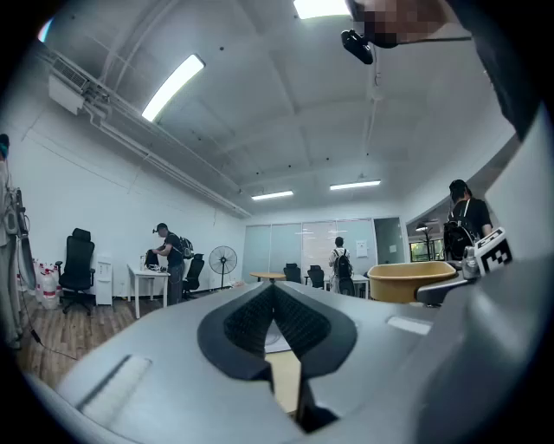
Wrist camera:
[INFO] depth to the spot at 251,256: 4800 mm
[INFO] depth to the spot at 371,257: 3309 mm
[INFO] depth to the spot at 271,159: 3566 mm
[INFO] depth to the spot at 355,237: 3662 mm
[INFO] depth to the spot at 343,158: 3255 mm
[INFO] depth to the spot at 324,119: 2287 mm
